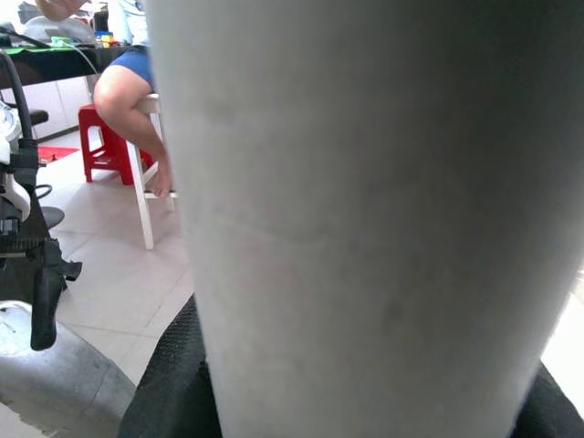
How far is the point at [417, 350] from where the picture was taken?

Around 5.5 cm

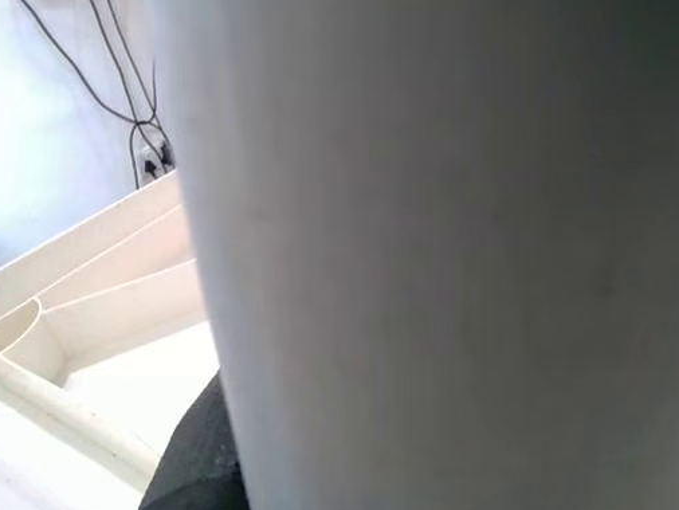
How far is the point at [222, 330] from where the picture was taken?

Around 6.4 cm

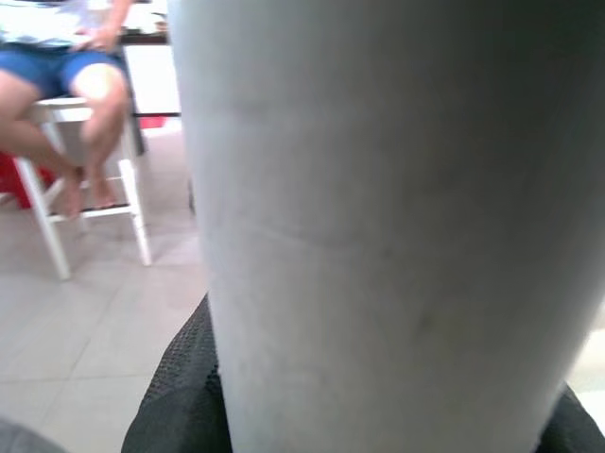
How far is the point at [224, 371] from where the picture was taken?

Around 6.5 cm

